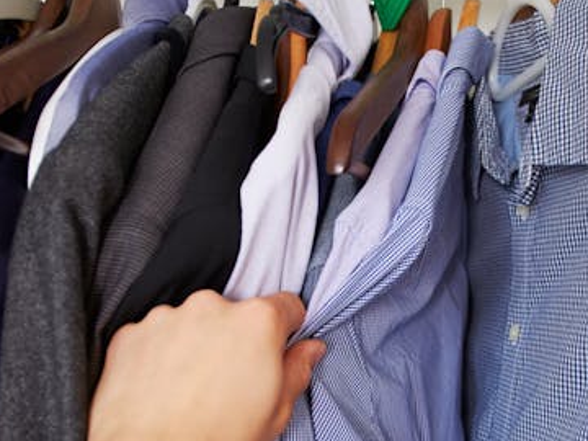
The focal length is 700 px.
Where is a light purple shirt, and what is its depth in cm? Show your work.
Pixel: (381, 183)
Edge pixels: (319, 307), (443, 56)
Span in the image = sqrt((443 - 319)**2 + (307 - 56)**2) = 280 px
True span ~ 20.9 cm
Distance = focal length * true span / span in the image = 700 * 20.9 / 280 = 52.2 cm
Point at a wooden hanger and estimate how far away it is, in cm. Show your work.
Pixel: (378, 97)
Edge pixels: (337, 173), (427, 5)
Span in the image = sqrt((427 - 337)**2 + (173 - 5)**2) = 191 px
True span ~ 14.6 cm
Distance = focal length * true span / span in the image = 700 * 14.6 / 191 = 53.5 cm
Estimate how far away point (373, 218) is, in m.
0.514
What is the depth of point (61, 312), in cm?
41.0
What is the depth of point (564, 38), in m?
0.554
